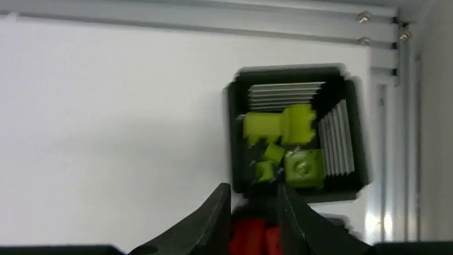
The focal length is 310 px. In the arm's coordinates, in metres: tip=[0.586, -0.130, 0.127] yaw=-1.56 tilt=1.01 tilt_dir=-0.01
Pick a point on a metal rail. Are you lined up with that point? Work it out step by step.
Metal rail: at (198, 19)
Where the gripper would land if it went straight down: (252, 191)
Error right in the image ~ -0.053 m
Error up in the image ~ 0.173 m
Image right, in the arm's axes = (cos(yaw), sin(yaw)) = (cos(-1.56), sin(-1.56)) = (0.011, -1.000)
Image up, in the arm's axes = (-sin(yaw), cos(yaw)) = (1.000, 0.011)
Move = error right * image right + error up * image up = -0.053 * (0.011, -1.000) + 0.173 * (1.000, 0.011) = (0.172, 0.055) m
New position = tip + move = (0.586, -0.130) + (0.172, 0.055) = (0.758, -0.075) m
Length of the move = sqrt(0.172**2 + 0.055**2) = 0.181 m
Lined up (within 0.02 m)? 0.181 >= 0.02, so no
